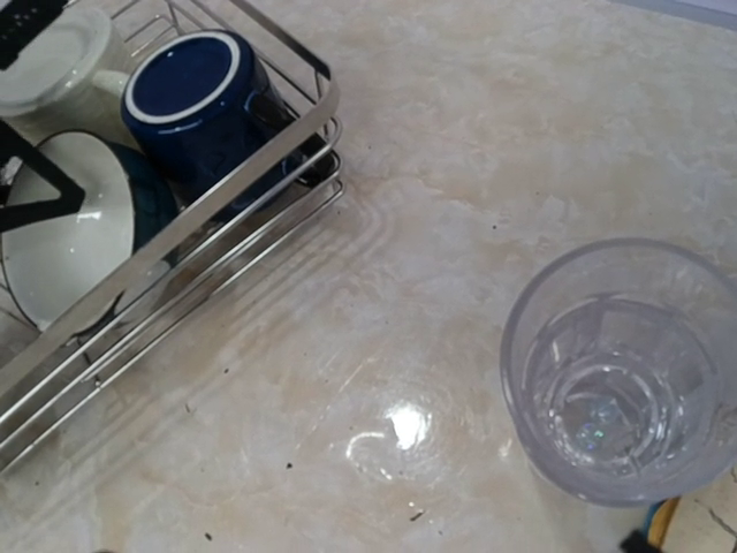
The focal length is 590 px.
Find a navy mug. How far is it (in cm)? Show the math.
Position in the image: (198, 98)
Endpoints: (144, 151), (257, 59)
Apparent span = √((257 - 144)² + (151 - 59)²) = 146 px
Physical span ≈ 7.9 cm
Depth = focal length × physical span / apparent span = 590 × 7.9 / 146 = 31.9 cm
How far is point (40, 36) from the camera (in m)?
0.363
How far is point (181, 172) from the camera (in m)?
0.313
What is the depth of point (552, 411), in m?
0.281
